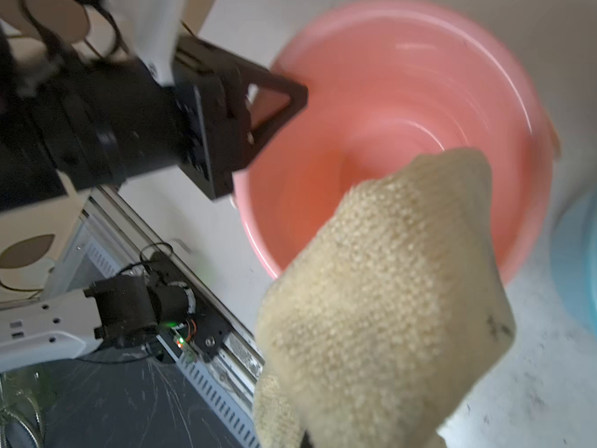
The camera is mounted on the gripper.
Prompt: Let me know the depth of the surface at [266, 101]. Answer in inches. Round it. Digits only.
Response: 9

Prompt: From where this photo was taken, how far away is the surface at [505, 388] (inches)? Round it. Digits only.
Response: 12

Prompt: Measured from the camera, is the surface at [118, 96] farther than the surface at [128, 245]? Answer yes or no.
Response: no

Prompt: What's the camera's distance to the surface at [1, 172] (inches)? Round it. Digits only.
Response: 7

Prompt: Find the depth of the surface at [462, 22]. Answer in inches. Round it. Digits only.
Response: 7

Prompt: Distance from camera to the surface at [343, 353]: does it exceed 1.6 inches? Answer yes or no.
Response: yes

